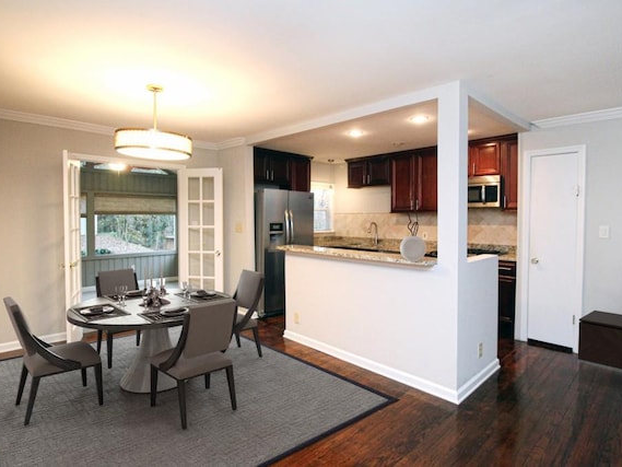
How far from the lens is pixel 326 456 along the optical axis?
7.28ft

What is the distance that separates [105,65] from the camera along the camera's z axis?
8.60 ft

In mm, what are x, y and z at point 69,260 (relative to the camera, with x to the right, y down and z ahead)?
(-2468, 279, 3970)

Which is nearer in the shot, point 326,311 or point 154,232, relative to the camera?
point 326,311

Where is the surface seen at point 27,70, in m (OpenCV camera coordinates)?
(-1.99, -1.15, 2.74)

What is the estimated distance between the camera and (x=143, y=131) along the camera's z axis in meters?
2.79

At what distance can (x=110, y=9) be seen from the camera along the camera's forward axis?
1.92 meters

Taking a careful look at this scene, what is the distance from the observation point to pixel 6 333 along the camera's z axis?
3978mm

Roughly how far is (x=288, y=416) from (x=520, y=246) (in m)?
3.13

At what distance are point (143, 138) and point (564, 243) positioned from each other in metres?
4.07

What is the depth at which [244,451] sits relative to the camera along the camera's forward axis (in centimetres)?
226

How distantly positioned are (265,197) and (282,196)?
30cm

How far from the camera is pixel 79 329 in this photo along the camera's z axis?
13.6 feet

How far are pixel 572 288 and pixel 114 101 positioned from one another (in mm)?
4782

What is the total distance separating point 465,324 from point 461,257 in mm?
530

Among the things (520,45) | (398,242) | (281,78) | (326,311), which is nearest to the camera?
(520,45)

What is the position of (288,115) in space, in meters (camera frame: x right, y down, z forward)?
(-0.23, -1.19, 3.86)

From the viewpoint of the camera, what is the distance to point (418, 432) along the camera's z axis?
2446 millimetres

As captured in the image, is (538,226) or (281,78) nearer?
(281,78)

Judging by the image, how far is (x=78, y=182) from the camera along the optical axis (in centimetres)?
440

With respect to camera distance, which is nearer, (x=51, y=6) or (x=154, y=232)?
(x=51, y=6)

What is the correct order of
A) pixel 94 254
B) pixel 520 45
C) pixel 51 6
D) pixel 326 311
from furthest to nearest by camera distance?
pixel 94 254, pixel 326 311, pixel 520 45, pixel 51 6

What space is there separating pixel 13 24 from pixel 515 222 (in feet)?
16.6
